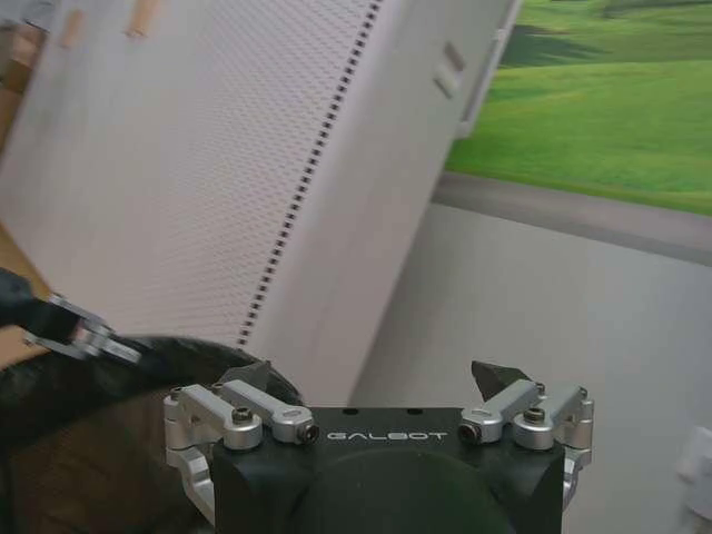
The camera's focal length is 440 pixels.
distance from camera to the spot at <130, 368>?

0.375 m

Give the depth of the spot at <478, 43> relative to the camera.

0.756 m

Which lies at the greater depth: the spot at <665, 320> or the spot at <570, 256>?

the spot at <570, 256>

how much deeper in the frame is the spot at <335, 147> than the spot at <139, 371>

0.222 m

Find the distance between the spot at <704, 81> and the camera.

0.774 m

If you measured straight from the spot at <139, 371> to the spot at <130, 368> with a ruler, what would you get?

0.008 m

